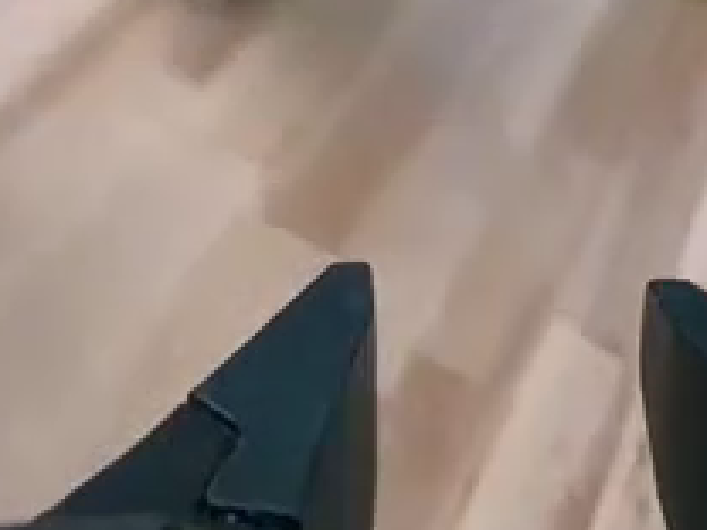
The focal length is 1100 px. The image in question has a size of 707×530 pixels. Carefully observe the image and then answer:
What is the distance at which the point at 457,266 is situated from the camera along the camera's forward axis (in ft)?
1.520

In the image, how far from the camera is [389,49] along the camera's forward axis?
53.6 cm

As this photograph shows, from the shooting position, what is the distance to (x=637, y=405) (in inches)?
17.54

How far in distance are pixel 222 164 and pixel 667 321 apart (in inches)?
14.91

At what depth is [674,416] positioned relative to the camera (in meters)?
0.095

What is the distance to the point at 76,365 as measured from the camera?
391 millimetres

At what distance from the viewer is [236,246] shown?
43.8cm

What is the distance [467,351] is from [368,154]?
10.5cm

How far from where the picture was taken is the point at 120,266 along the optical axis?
41.9 centimetres

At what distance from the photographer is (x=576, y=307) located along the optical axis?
468 mm

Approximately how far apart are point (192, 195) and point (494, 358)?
137 mm

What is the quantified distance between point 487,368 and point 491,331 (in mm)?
19

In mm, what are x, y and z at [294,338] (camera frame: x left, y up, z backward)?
(4, -6, -90)

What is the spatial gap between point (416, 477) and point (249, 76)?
20.0cm

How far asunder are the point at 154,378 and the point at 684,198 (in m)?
0.276

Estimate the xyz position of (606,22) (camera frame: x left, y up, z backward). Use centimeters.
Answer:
(-14.4, 13.8, -60.4)

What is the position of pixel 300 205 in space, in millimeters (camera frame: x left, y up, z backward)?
(21, 25, -461)

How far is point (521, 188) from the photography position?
0.503 m
